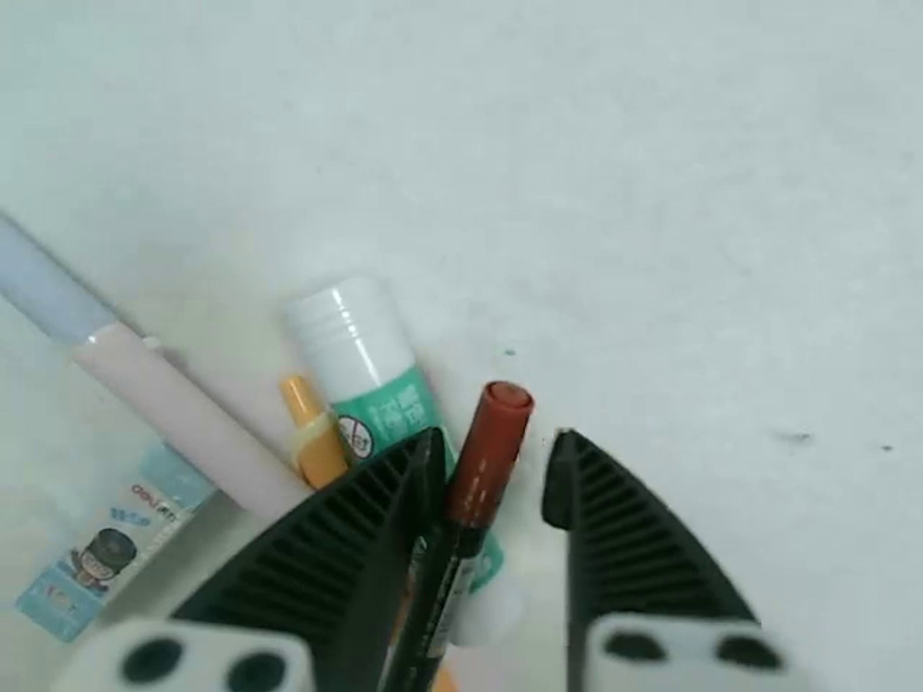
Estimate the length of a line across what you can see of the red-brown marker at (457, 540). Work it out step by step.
Physical size ~ 1.1 cm
Endpoints: (432, 531), (480, 549)
Size in the image = sqrt((480 - 432)**2 + (549 - 531)**2) = 51 px
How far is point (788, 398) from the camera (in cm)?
13.9
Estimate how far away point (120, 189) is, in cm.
13.6
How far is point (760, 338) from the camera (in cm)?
13.5
